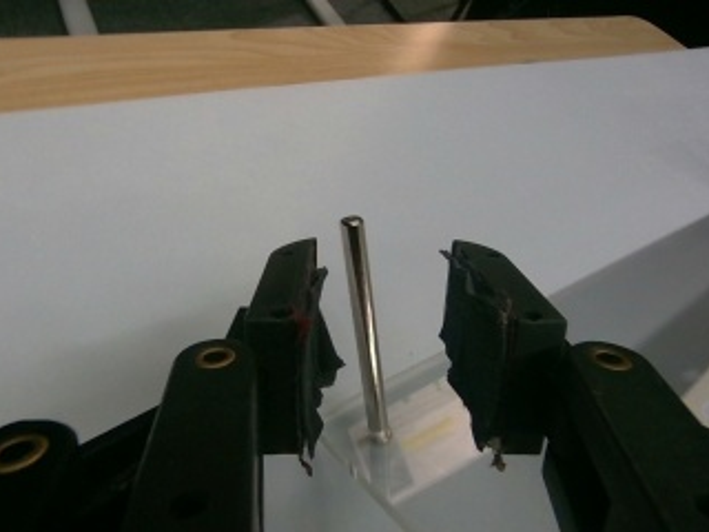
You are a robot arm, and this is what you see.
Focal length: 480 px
> Which is closer: point (537, 375), the corner pin at pixel (364, 322)? Tell me briefly.
point (537, 375)
> What depth does the camera see point (222, 120) at, in inches? Answer in a sentence.
It's 8.8 inches away.
> In this picture, how far from the camera is point (413, 189), in inches? Tell me briefly.
Roughly 9.1 inches.
> Compared with point (437, 353), is point (302, 182) closer to the camera? Answer yes or no.
No
> Depth of point (63, 240) from the viewer, in inches? Answer in a sentence.
I'd say 6.5 inches.
> Report the depth value at point (134, 271). Use inches. Answer in a sentence.
Its depth is about 6.5 inches.
> If I drew a straight line from the corner pin at pixel (364, 322) to point (437, 353), how long would it be, in inches? Tell me briefly.
Somewhere around 3.2 inches.
